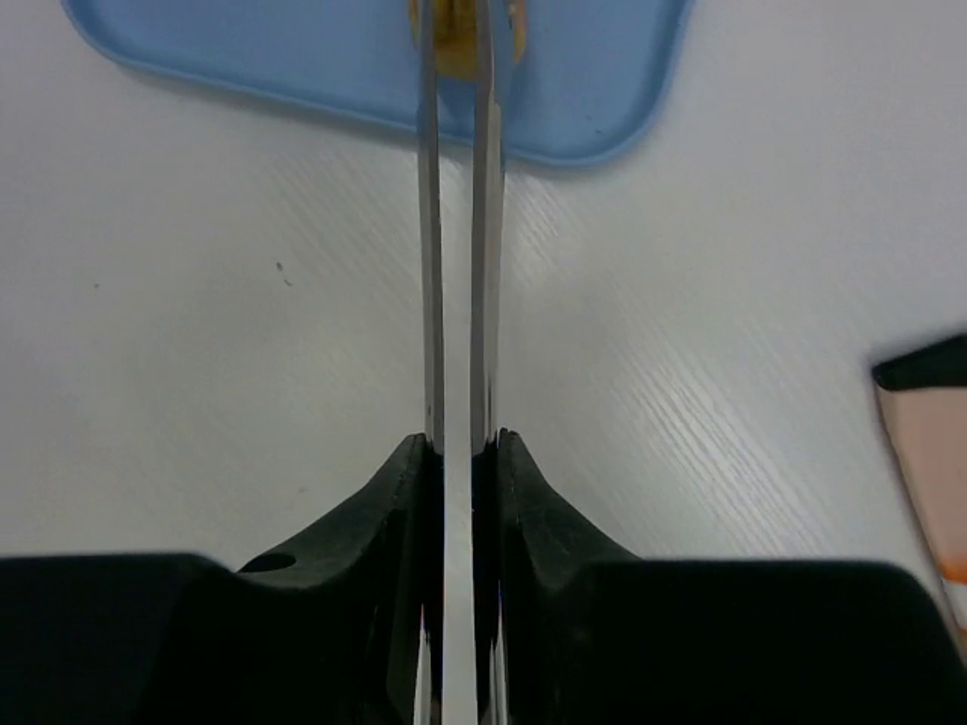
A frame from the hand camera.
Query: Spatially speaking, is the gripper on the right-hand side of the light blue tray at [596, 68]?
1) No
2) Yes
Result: 1
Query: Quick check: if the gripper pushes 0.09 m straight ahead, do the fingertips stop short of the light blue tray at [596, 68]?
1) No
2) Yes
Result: 2
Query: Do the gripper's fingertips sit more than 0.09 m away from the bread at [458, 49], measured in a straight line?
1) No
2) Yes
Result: 2
